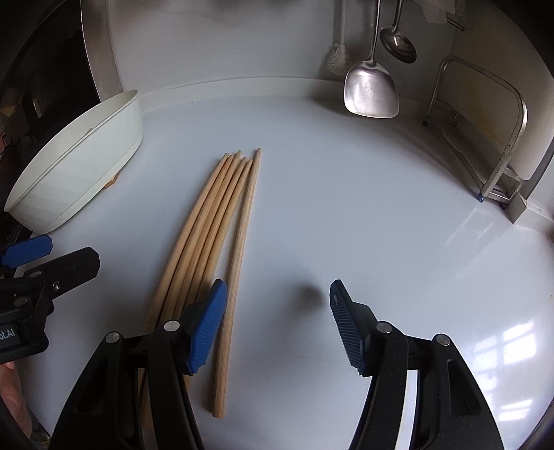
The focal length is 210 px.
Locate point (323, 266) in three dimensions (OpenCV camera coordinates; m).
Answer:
(0.031, 0.021, 0.143)

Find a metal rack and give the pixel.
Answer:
(502,145)

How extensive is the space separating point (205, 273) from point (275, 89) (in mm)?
362

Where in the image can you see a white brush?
(338, 55)

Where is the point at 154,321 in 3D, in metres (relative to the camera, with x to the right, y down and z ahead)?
(-0.079, 0.055, 0.113)

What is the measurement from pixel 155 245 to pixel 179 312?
6.5 centimetres

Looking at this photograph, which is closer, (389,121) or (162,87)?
(389,121)

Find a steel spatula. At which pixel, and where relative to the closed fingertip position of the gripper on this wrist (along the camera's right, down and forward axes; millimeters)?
(371, 90), offset (140, -257, 116)

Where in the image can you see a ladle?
(398, 42)

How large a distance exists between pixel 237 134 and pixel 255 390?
0.270m

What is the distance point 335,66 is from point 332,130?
0.511ft

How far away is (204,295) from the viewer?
0.416 feet

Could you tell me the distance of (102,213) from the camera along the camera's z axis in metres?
0.178

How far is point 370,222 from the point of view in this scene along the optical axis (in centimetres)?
16.5

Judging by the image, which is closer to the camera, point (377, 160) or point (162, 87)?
point (377, 160)

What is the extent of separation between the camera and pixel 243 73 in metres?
0.318

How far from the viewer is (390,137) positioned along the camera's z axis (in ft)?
0.837

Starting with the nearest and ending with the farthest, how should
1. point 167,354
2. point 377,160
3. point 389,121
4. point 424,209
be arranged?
point 167,354 → point 424,209 → point 377,160 → point 389,121

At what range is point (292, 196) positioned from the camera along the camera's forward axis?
0.594 ft

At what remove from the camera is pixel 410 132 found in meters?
0.276

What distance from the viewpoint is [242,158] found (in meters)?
0.217
